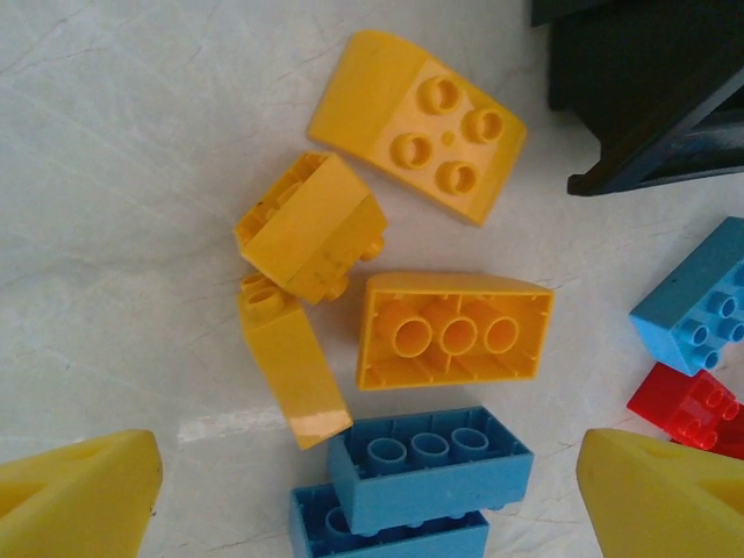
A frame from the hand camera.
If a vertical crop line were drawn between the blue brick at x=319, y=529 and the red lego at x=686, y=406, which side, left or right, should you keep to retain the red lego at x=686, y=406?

right

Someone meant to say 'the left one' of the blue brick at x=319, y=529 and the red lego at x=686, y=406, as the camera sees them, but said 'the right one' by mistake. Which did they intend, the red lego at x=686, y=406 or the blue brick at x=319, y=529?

the blue brick

